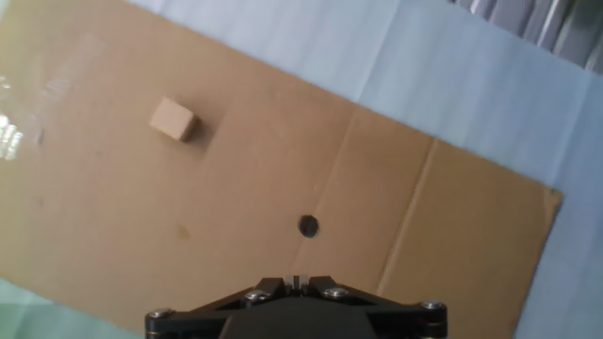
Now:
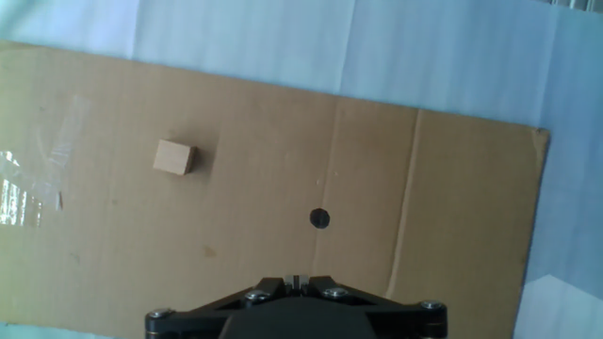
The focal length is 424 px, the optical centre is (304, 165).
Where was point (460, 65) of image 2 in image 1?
[485, 105]
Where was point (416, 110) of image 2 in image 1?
[432, 139]
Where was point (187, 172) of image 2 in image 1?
[184, 140]
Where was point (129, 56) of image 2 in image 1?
[156, 9]
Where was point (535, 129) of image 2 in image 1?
[549, 188]
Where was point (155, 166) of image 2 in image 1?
[152, 123]
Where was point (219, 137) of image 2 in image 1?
[224, 115]
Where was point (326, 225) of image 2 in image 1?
[313, 235]
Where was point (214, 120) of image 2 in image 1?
[224, 96]
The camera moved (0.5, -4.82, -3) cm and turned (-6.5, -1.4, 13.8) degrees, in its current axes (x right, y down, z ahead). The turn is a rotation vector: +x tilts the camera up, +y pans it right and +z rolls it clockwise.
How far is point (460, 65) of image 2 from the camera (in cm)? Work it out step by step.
In image 1: (485, 105)
Lens distortion: small
Corrected for the turn = (485, 105) rotated by (6.5, 1.4, -13.8) degrees = (476, 10)
Disparity in y = 10 - 65 = -55 px
Pixels from centre = 10 - 165 = -155 px
Depth = (focal length * move down - pixels from centre * move ahead) / disparity = (424 * (-4.82) - (-155) * (-3)) / (-55) = (-2043.68 - 465) / (-55) = -2508.68 / (-55) = 45.6 cm
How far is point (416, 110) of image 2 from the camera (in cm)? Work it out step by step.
In image 1: (432, 139)
Lens distortion: small
Corrected for the turn = (432, 139) rotated by (6.5, 1.4, -13.8) degrees = (430, 58)
Disparity in y = 58 - 110 = -52 px
Pixels from centre = 58 - 165 = -107 px
Depth = (focal length * move down - pixels from centre * move ahead) / disparity = (424 * (-4.82) - (-107) * (-3)) / (-52) = (-2043.68 - 321) / (-52) = -2364.68 / (-52) = 45.5 cm
